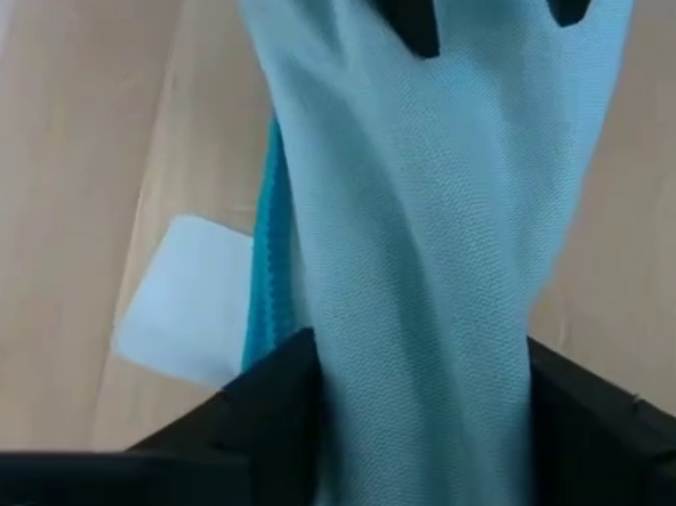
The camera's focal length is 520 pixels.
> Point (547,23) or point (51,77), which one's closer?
point (547,23)
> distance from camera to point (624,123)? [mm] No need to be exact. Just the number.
112
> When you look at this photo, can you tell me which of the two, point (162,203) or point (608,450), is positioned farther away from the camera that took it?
point (162,203)
